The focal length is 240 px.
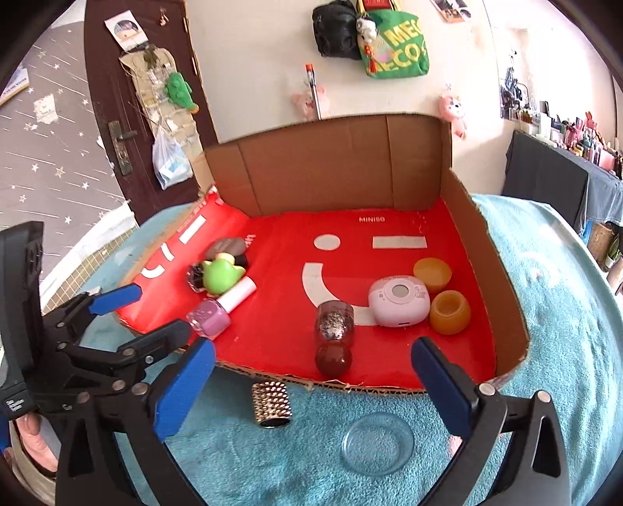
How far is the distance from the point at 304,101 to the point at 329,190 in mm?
1015

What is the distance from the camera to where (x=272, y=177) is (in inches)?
13.02

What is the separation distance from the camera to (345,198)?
1.073 ft

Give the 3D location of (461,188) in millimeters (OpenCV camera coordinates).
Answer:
(146, -81, 191)

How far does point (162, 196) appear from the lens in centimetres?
95.3

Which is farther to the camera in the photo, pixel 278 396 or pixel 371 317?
pixel 371 317

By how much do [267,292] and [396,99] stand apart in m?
1.246

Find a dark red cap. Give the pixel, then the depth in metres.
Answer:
(334, 331), 0.167 metres

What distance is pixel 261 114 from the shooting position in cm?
115.3

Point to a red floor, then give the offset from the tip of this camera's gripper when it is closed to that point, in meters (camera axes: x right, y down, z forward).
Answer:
[280,311], offset (-0.030, 0.002, 0.091)

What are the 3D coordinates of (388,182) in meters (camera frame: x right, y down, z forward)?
(0.101, -0.118, 0.293)

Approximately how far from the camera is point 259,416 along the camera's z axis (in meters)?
0.133

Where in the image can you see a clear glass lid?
[377, 442]

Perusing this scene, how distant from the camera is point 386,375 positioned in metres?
0.153

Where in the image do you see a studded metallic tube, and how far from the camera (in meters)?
(271, 405), 0.137 meters

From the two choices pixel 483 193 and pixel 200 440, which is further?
pixel 483 193

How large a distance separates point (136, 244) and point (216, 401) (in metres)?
0.470

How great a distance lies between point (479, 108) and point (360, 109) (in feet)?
2.255

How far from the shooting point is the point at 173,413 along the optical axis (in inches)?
2.47

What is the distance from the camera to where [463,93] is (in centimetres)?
79.9
